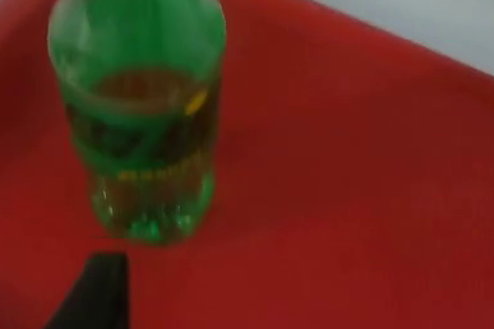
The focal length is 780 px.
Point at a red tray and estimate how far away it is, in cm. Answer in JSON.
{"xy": [373, 244], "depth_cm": 40.0}
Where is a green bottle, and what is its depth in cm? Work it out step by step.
Pixel: (135, 23)
Edge pixels: (49, 36), (222, 50)
Span in pixels = sqrt((222 - 49)^2 + (50 - 36)^2) = 174 px
Actual span ≈ 6.0 cm
Distance from the camera = focal length * actual span / span in pixels = 780 * 6.0 / 174 = 26.9 cm
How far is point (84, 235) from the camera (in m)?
0.406
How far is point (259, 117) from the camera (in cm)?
43.7
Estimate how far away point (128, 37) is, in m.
0.250
